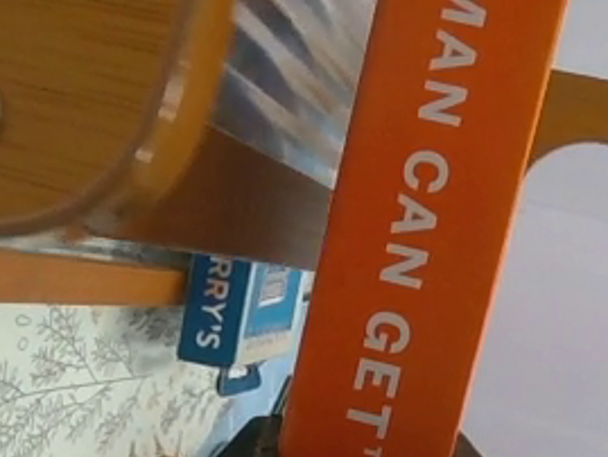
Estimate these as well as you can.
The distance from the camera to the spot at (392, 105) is 11.8 centimeters.
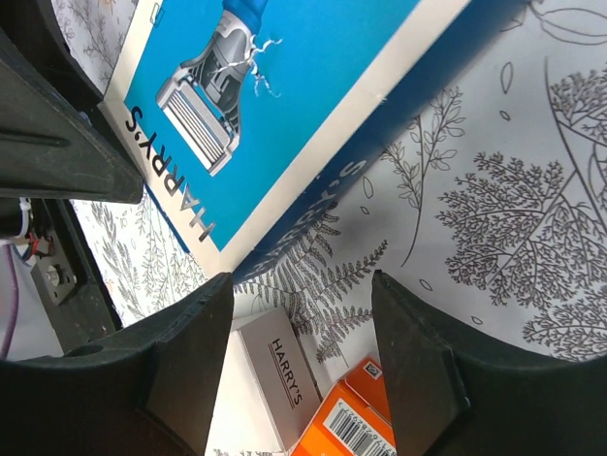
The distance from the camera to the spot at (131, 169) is 17.1 centimeters.
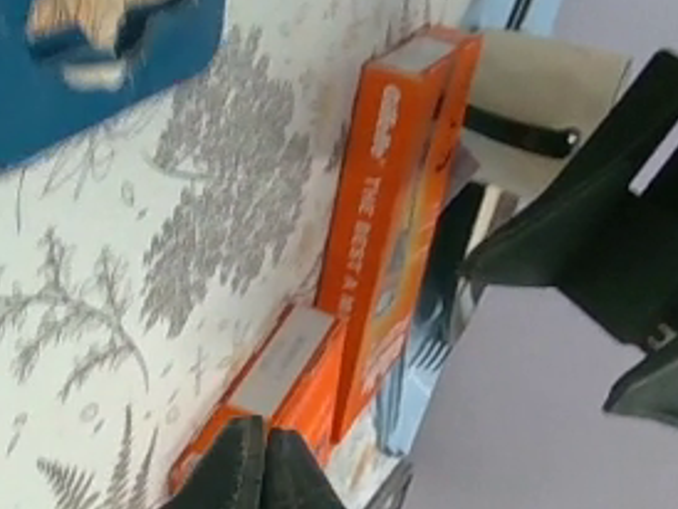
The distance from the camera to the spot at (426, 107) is 39.6 centimeters.
